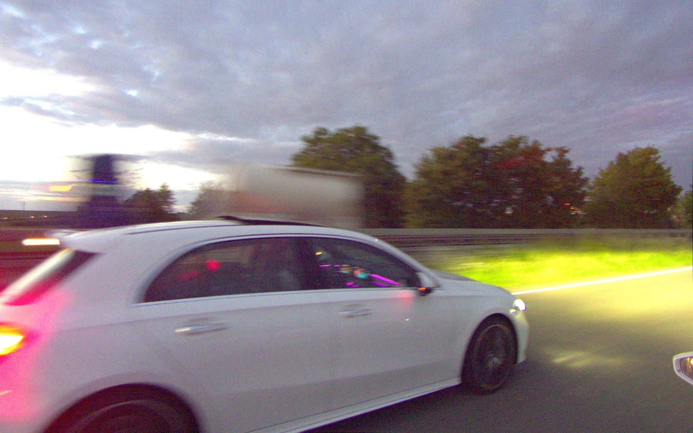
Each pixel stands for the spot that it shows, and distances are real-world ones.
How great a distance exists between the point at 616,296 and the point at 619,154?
44055 millimetres

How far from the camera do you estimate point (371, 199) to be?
671 inches

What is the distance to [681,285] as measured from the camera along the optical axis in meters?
8.40

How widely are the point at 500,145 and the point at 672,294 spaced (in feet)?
98.0

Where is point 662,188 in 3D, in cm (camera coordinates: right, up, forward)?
(3911, 366, 4429)

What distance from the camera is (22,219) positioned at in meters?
1.78

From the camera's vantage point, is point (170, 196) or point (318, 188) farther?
point (318, 188)

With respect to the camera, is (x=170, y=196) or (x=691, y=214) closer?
(x=170, y=196)

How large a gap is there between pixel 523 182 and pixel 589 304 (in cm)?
2988

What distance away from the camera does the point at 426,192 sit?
2918 centimetres

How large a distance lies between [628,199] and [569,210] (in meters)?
13.7

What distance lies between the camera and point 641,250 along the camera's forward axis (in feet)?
42.2

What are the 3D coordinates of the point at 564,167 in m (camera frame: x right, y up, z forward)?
(22.24, 5.15, 36.67)

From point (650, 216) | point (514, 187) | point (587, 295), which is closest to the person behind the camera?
point (587, 295)

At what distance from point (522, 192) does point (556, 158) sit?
8500 mm

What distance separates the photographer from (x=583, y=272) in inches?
376

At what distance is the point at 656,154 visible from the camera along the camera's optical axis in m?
43.9

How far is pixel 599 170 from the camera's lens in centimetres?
4845

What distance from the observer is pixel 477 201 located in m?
32.4

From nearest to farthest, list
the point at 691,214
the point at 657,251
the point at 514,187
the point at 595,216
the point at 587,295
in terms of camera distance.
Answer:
1. the point at 587,295
2. the point at 657,251
3. the point at 514,187
4. the point at 595,216
5. the point at 691,214

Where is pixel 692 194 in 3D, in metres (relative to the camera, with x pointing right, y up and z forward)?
(64.17, 4.36, 66.39)

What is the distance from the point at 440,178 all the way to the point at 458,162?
69.4 inches

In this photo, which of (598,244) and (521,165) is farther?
(521,165)
